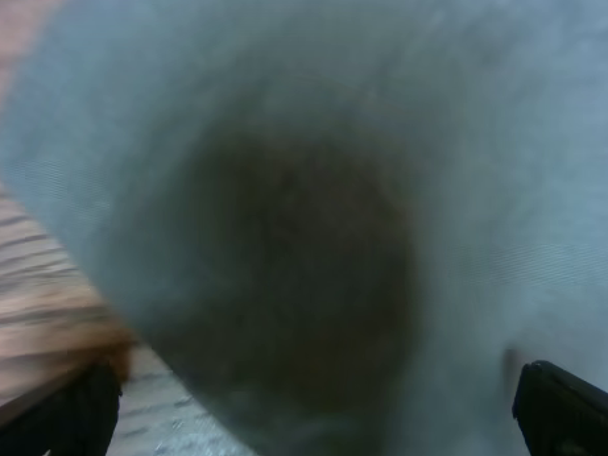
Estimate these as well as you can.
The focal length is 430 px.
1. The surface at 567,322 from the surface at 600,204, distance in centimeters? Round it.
3 centimeters
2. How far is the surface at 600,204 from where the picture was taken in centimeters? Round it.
11 centimeters
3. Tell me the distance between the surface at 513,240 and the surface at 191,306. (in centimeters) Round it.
8 centimeters
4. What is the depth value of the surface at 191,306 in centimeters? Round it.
10 centimeters
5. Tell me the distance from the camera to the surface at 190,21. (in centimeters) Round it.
9 centimeters
